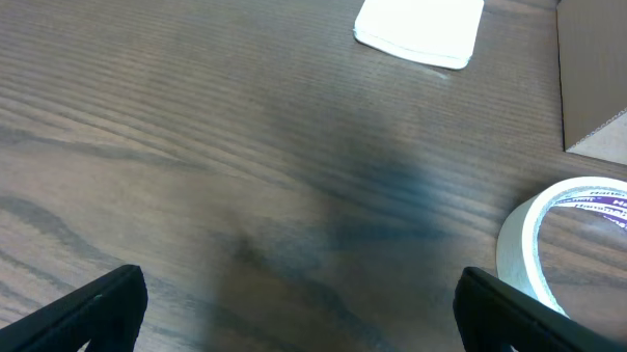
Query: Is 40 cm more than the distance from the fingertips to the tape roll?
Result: Yes.
